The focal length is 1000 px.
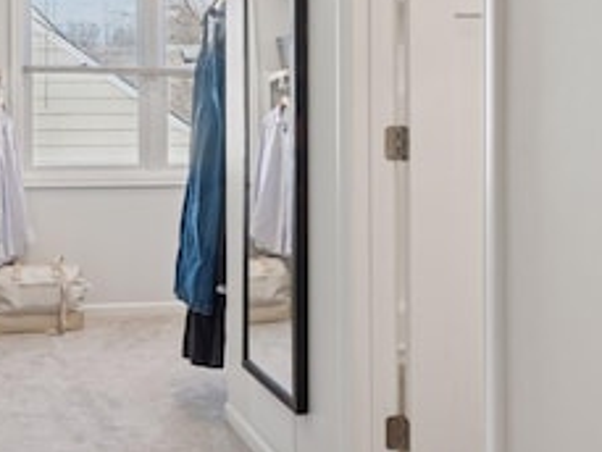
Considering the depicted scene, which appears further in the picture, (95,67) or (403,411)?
(95,67)

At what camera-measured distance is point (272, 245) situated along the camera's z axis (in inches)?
129

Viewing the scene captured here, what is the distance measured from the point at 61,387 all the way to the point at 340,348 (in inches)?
75.9

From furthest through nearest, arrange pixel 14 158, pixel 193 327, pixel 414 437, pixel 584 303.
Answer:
pixel 14 158 → pixel 193 327 → pixel 414 437 → pixel 584 303

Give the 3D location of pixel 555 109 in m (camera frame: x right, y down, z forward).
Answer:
(0.42, -0.20, 1.78)

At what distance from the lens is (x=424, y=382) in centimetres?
279

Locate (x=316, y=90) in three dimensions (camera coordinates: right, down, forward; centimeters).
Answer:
(4, -39, 290)

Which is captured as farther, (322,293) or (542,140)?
(322,293)

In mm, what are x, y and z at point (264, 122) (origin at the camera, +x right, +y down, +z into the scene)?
(-124, -344, 3327)

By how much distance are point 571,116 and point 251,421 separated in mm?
2162

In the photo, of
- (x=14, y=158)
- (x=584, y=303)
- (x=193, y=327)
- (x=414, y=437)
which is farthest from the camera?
(x=14, y=158)

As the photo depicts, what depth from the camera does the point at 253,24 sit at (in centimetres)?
335

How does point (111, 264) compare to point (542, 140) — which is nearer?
point (542, 140)

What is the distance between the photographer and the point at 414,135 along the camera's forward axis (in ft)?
8.93

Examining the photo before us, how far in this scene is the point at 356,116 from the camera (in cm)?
268

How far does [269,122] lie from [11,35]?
2827mm

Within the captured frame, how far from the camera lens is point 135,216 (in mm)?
5870

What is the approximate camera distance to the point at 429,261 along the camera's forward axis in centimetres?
278

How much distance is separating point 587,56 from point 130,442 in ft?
8.08

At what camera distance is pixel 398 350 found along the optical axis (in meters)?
2.79

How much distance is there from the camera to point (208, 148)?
12.9ft

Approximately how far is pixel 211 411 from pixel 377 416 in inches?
56.9

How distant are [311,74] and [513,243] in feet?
3.79
